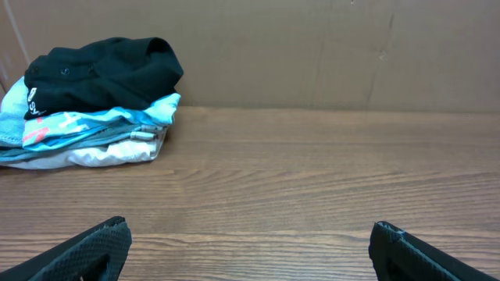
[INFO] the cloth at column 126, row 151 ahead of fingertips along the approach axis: 27.0 cm
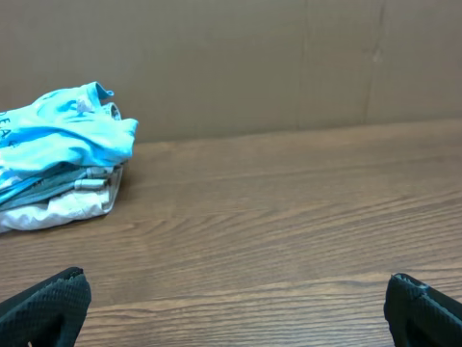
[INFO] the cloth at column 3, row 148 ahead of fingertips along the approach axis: 29.1 cm
